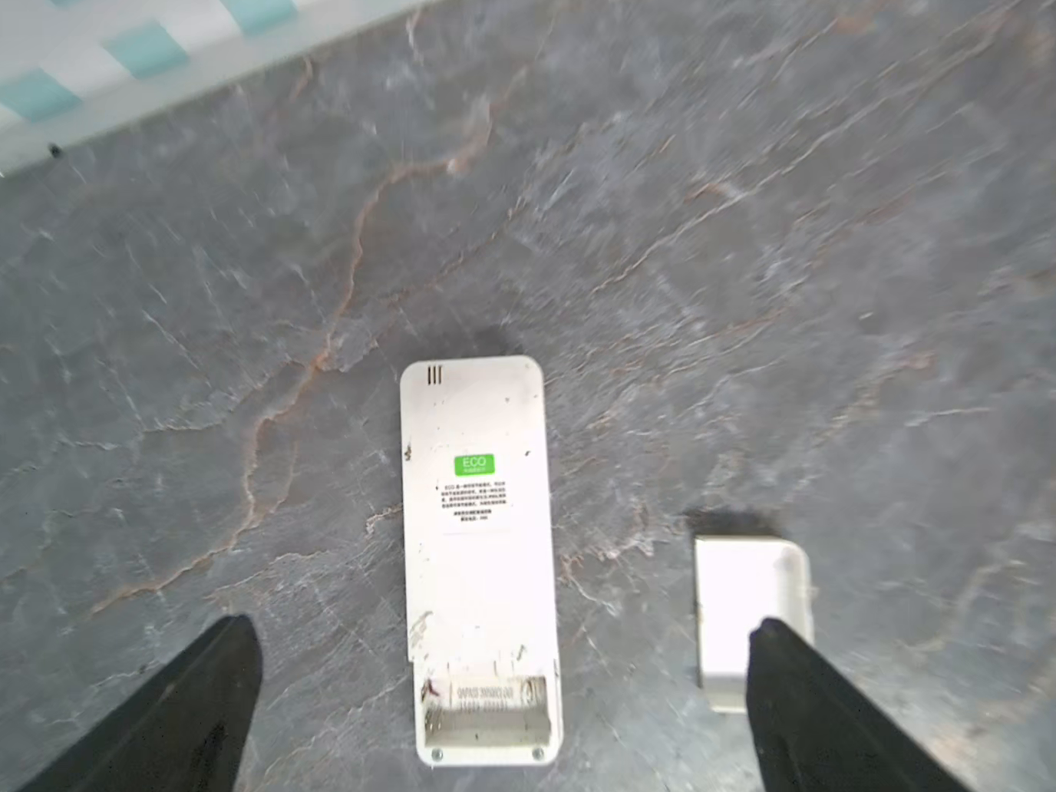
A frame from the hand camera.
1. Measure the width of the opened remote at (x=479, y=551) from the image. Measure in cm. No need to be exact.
Just about 5 centimetres.
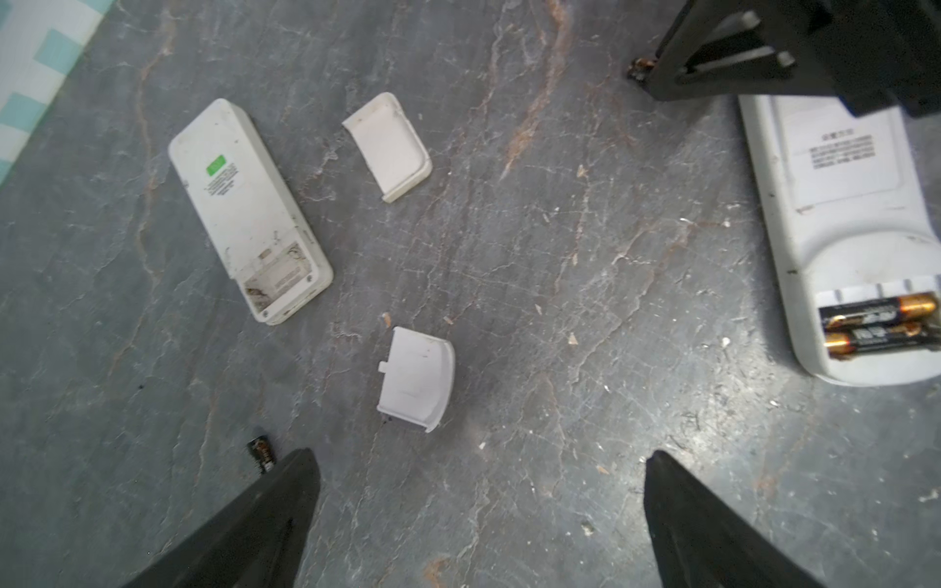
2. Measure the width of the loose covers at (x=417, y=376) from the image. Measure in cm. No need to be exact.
Just about 5 centimetres.
